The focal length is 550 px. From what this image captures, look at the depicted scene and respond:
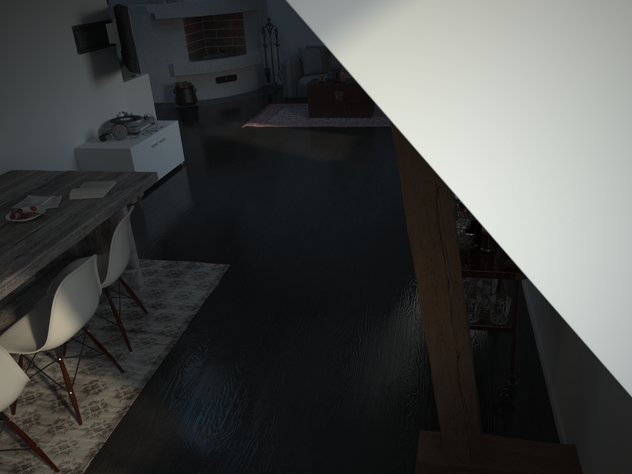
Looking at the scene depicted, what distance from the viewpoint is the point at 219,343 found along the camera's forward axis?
10.5 ft

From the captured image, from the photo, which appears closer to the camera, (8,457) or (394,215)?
(8,457)

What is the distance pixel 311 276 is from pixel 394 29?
3156 mm

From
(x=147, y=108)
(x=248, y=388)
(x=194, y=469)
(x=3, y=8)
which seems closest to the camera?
(x=194, y=469)

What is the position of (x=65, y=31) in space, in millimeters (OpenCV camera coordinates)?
(-2361, -1942, 5163)

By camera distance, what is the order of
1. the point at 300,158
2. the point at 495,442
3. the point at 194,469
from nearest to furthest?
the point at 495,442
the point at 194,469
the point at 300,158

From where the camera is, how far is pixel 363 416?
2621 millimetres

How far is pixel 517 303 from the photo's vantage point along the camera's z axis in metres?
2.43

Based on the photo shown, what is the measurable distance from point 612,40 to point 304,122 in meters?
7.25

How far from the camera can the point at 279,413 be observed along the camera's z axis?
8.76 feet

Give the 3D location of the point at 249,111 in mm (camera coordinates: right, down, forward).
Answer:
(-1058, -1985, 8650)

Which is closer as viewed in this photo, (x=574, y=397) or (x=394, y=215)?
(x=574, y=397)

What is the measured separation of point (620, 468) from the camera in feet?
5.54

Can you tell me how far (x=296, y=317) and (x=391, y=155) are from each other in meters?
3.29

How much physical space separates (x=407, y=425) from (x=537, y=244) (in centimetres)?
192

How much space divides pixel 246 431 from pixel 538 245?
2.06 meters

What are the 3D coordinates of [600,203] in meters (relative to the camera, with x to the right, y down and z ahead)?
(0.41, -0.05, 0.80)

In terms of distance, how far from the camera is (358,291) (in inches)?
143

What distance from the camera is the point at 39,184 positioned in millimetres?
3576

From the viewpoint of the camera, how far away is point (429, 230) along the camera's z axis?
1.75m

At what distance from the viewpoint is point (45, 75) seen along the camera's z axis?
4.92 m

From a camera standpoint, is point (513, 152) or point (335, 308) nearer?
point (513, 152)

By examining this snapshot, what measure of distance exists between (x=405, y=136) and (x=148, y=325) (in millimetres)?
2924
